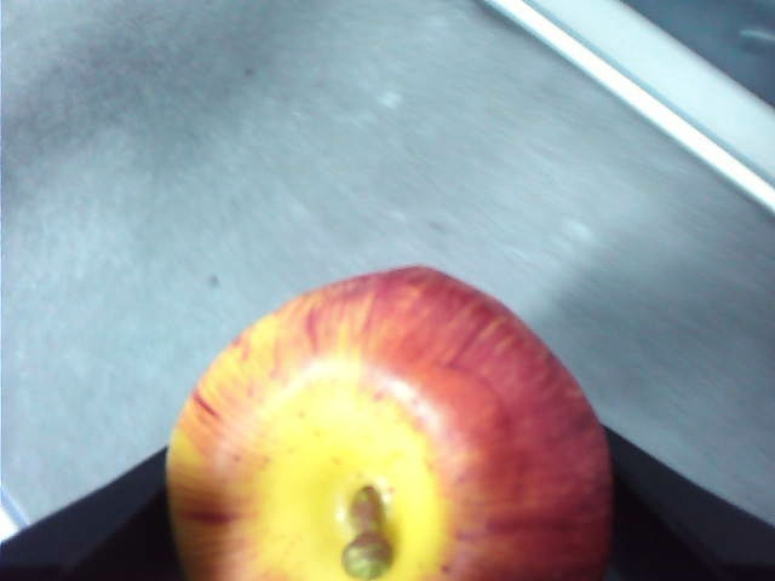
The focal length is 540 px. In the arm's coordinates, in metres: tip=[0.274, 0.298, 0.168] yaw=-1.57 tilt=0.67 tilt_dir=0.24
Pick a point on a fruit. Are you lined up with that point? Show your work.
Fruit: at (395, 435)
Where the gripper would land, going straight down: (401, 419)
Gap right in the picture ~ 0.008 m
Gap up in the picture ~ -0.005 m
Picture right, in the arm's axes = (cos(yaw), sin(yaw)) = (cos(-1.57), sin(-1.57)) = (0.001, -1.000)
Picture up, in the arm's axes = (-sin(yaw), cos(yaw)) = (1.000, 0.001)
Move = gap right * picture right + gap up * picture up = 0.008 * (0.001, -1.000) + (-0.005) * (1.000, 0.001) = (-0.005, -0.008) m
New position = tip + move = (0.274, 0.298) + (-0.005, -0.008) = (0.269, 0.290) m
Length of the move = sqrt((-0.005)**2 + (-0.008)**2) = 0.009 m
Lined up (within 0.02 m)? 0.009 < 0.02, so yes
